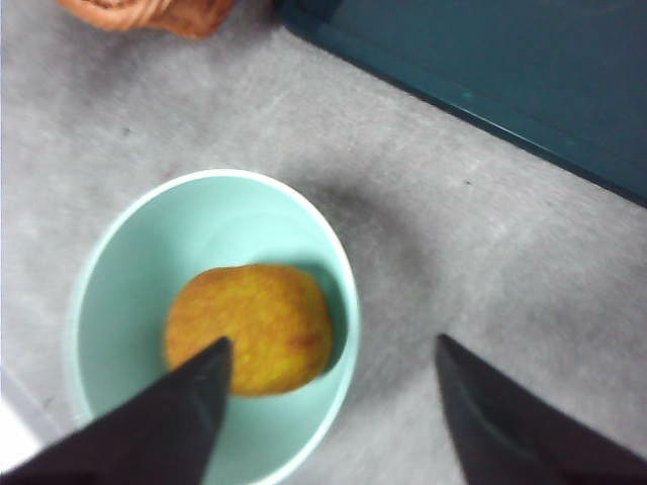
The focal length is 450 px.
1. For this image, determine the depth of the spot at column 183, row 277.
220mm
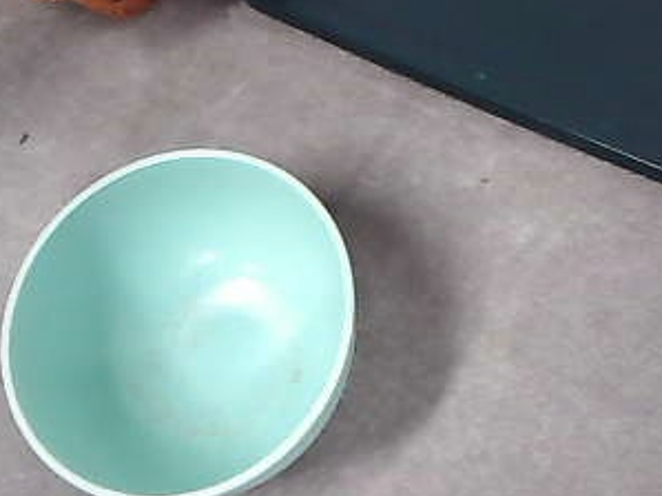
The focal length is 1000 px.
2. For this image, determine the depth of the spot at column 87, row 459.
311mm
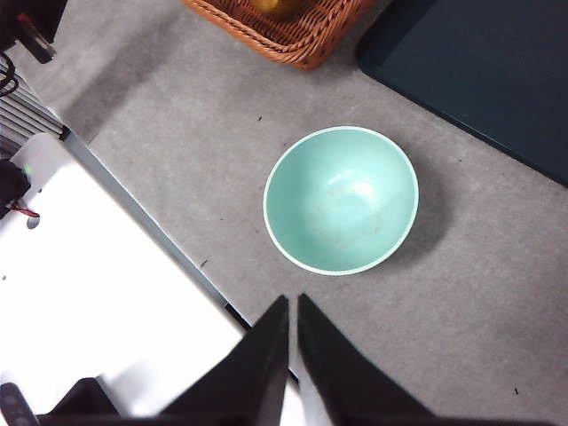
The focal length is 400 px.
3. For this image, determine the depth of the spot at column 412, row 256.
333mm
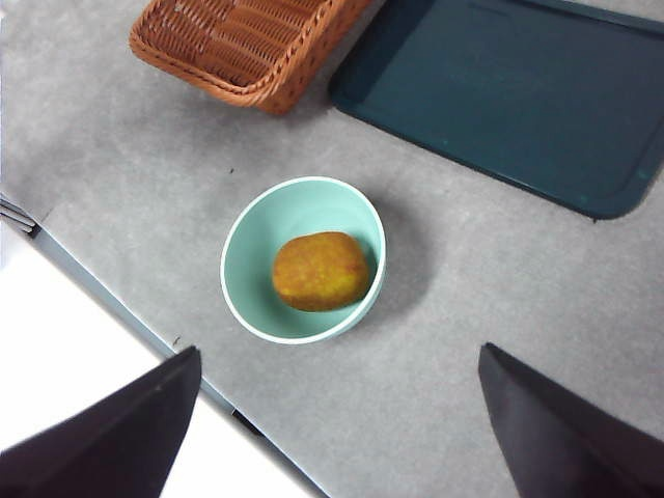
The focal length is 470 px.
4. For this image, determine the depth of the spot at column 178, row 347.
387mm
